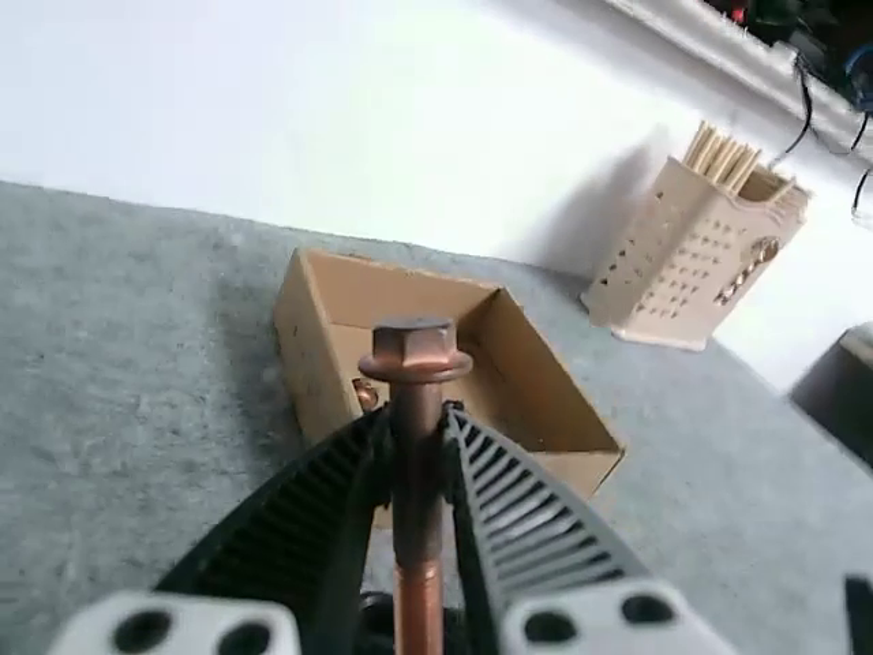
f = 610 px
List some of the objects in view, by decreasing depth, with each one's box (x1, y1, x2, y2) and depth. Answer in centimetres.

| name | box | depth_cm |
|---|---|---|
| wooden chopstick | [722, 145, 753, 188] | 52.6 |
| wooden chopstick | [727, 150, 761, 194] | 52.5 |
| beige plastic utensil holder | [581, 158, 809, 351] | 52.4 |
| wooden chopstick | [707, 139, 741, 183] | 52.1 |
| brown cardboard box | [274, 250, 623, 498] | 38.4 |

